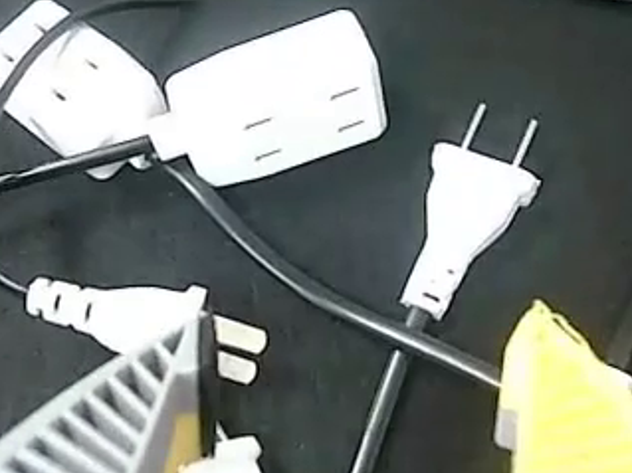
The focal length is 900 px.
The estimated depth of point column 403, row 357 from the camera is 20.3 cm.
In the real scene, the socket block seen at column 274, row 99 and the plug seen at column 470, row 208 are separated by 5.2 cm, point to point.
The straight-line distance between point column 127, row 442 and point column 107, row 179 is 14.8 cm.
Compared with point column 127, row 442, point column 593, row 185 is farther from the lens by 12.3 cm.
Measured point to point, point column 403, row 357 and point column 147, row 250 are 6.9 cm apart.
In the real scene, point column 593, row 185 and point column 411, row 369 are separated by 6.3 cm, point to point.
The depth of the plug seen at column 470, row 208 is 21.0 cm.
